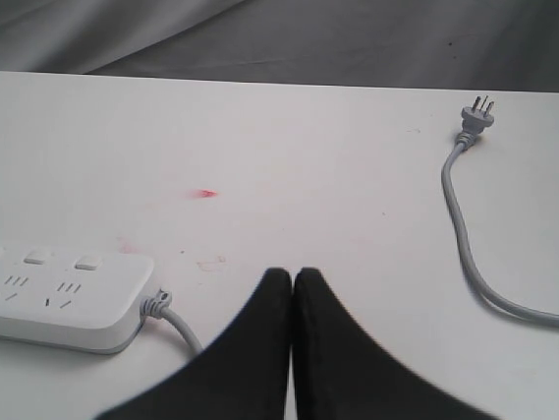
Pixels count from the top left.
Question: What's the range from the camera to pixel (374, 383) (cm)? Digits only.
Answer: 6.9

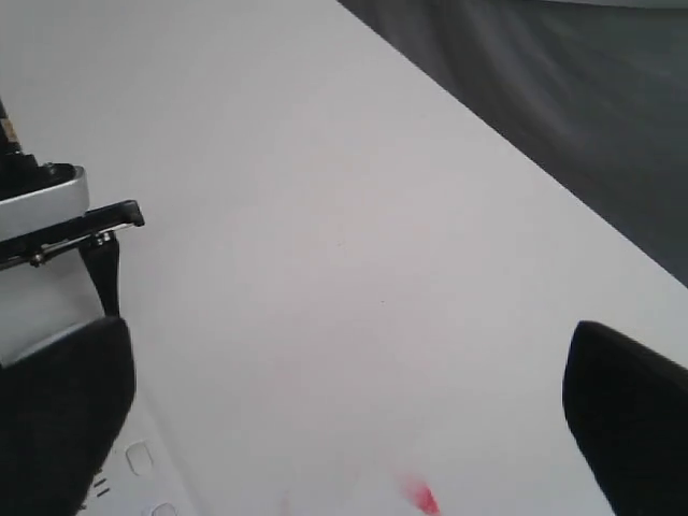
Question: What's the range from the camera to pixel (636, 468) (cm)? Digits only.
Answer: 9.6

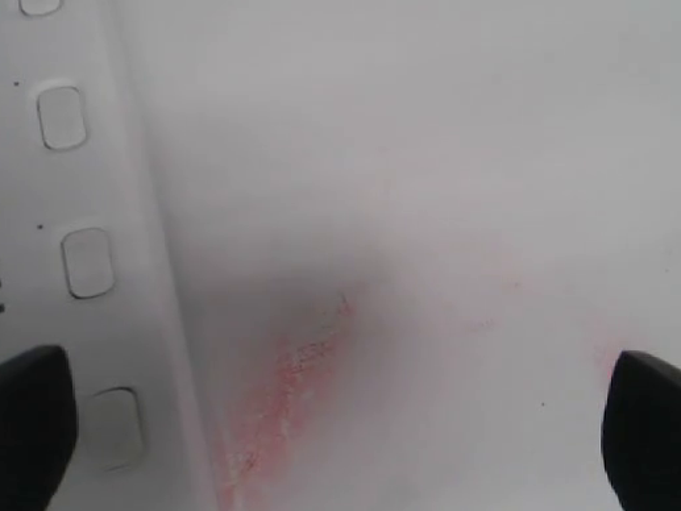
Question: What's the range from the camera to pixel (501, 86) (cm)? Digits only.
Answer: 21.3

